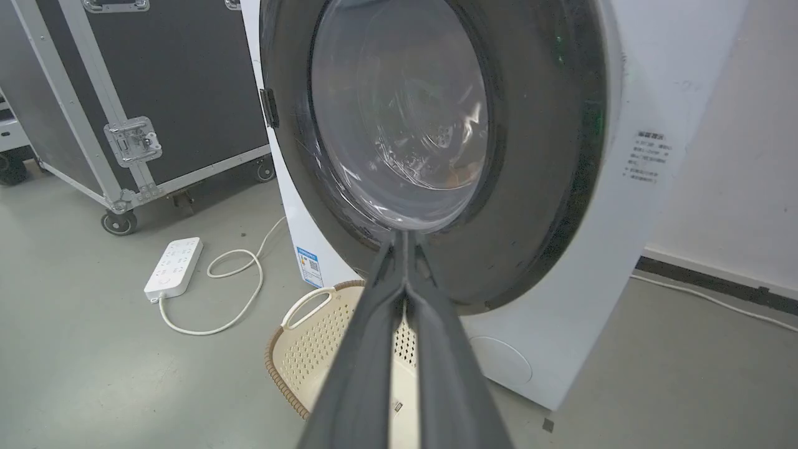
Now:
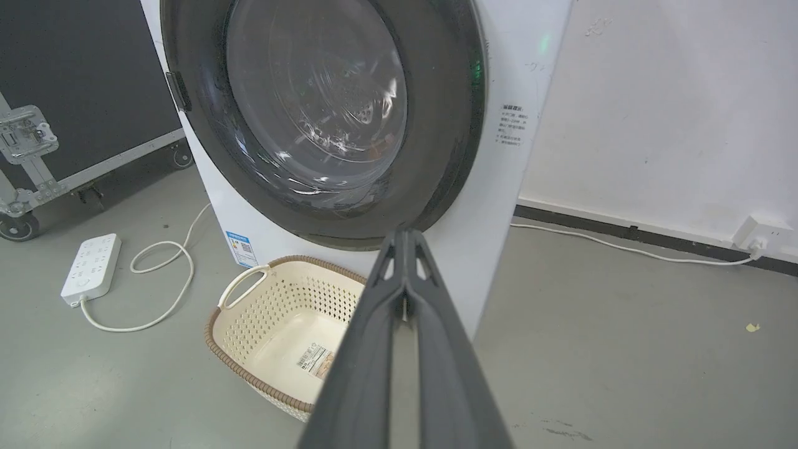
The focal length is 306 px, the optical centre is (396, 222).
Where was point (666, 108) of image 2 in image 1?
out of view
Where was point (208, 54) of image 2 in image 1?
[301, 72]
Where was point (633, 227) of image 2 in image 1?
[763, 288]
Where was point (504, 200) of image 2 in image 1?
[627, 246]
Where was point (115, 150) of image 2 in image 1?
[209, 161]
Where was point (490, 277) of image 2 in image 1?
[590, 339]
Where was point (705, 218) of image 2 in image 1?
out of view
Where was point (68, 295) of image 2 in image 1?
[150, 291]
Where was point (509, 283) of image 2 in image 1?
[598, 340]
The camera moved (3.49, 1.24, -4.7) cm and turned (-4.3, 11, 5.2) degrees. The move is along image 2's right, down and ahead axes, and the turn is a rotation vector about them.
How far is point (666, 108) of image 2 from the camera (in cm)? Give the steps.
In image 1: out of view, so can't triangulate
Estimated depth ≈ 71.2 cm
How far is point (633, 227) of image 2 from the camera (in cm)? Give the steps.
In image 1: (763, 288)
Lens distortion: too large to triangulate
Estimated depth ≈ 88.0 cm
